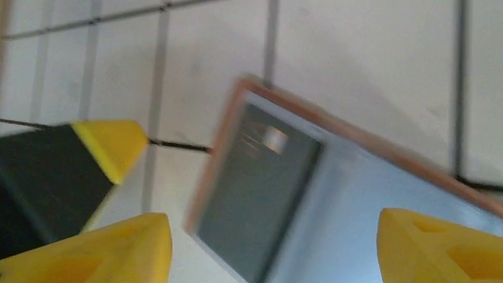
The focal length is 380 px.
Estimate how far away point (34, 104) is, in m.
0.393
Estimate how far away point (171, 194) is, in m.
0.254
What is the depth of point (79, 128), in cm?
16.8
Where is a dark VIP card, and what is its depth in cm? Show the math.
Pixel: (271, 158)
Opposite edges: (225, 261), (286, 124)
Size in the image = √((286 - 225)² + (261 - 124)²) = 150 px
Physical size ≈ 8.6 cm
Depth = focal length × physical size / size in the image = 380 × 8.6 / 150 = 21.8 cm
